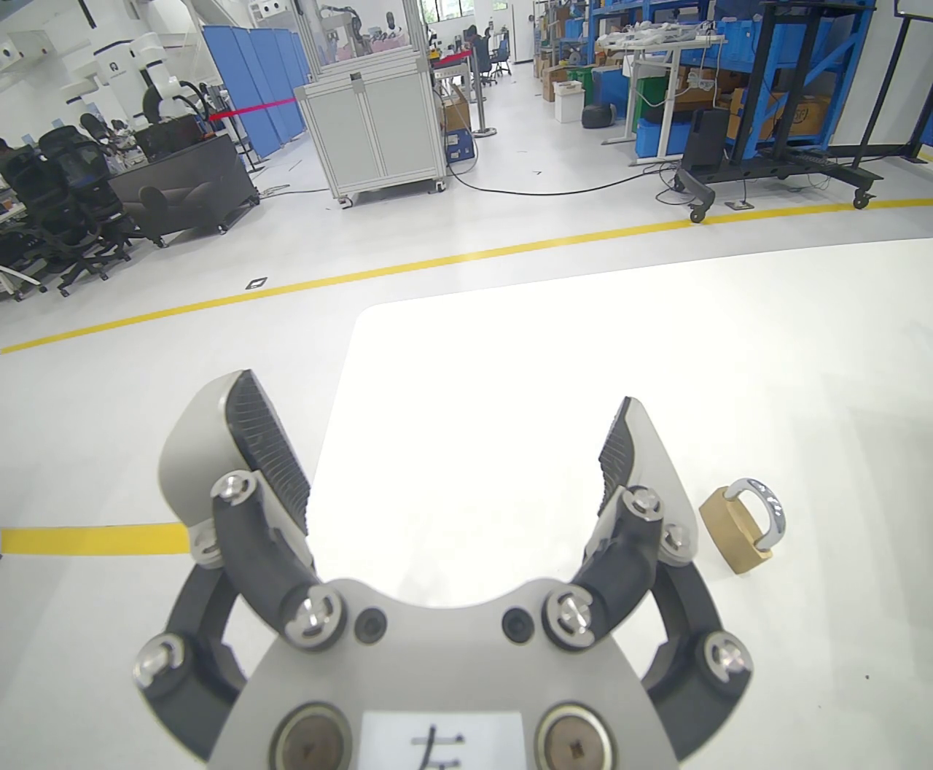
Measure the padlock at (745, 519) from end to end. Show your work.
Physical span ≈ 4.5 cm
Endpoints: (728, 485), (766, 560)
Span in the image = √((766 - 728)² + (560 - 485)²) = 84 px
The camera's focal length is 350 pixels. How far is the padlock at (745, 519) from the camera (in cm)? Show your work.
Depth = focal length · physical span / span in the image = 350 · 4.5 / 84 = 18.8 cm
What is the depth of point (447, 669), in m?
0.055
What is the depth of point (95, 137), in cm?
247.0
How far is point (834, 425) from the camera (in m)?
0.257
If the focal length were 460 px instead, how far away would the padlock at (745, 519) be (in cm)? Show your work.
Depth = focal length · physical span / span in the image = 460 · 4.5 / 84 = 24.6 cm
